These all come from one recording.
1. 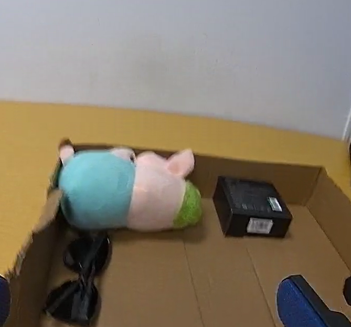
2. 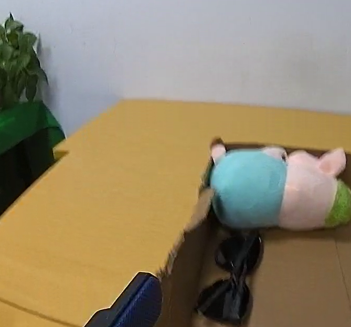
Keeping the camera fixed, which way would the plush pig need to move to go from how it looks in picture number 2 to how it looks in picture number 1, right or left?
left

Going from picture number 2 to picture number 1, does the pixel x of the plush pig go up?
no

